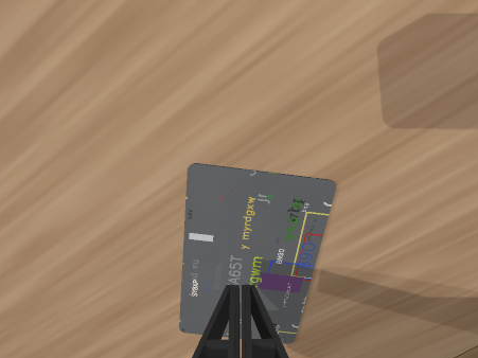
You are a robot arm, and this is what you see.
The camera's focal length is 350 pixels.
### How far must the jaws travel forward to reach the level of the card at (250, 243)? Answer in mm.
Roughly 20 millimetres.

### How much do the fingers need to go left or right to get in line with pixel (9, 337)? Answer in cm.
Left by 11.2 centimetres.

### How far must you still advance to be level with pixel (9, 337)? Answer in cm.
Roughly 2.2 centimetres.

